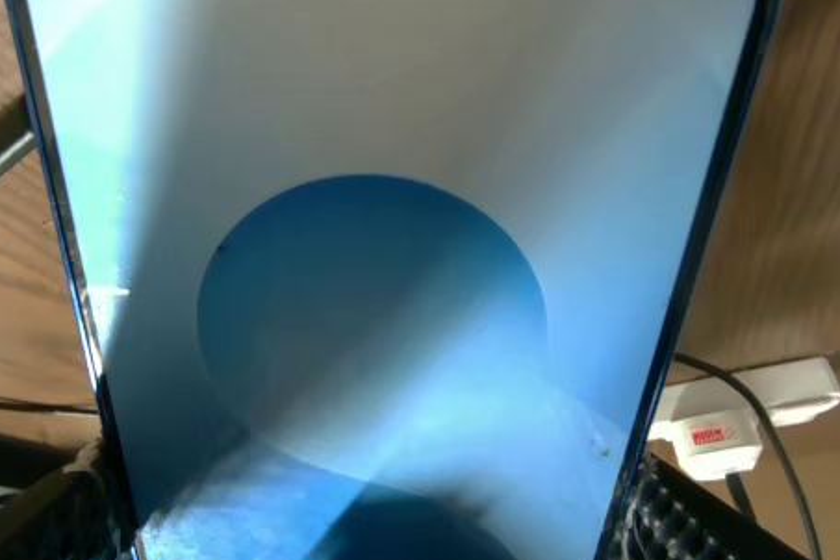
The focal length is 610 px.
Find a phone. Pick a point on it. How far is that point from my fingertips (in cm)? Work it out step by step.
Where the fingertips would meet: at (368, 483), depth ~ 9.5 cm
Phone: at (388, 132), depth ~ 6.7 cm
Forward = object depth - fingertip depth = 6.7 - 9.5 = -2.8 cm
Right of the fingertips ~ 0.3 cm
Down from the fingertips ~ -4.9 cm
Distance = sqrt(forward**2 + right**2 + down**2) = sqrt((-2.8)**2 + 0.3**2 + (-4.9)**2) = 5.7 cm
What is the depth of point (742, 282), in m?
0.276
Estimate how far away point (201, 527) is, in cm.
9.3
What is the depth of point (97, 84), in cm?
6.5
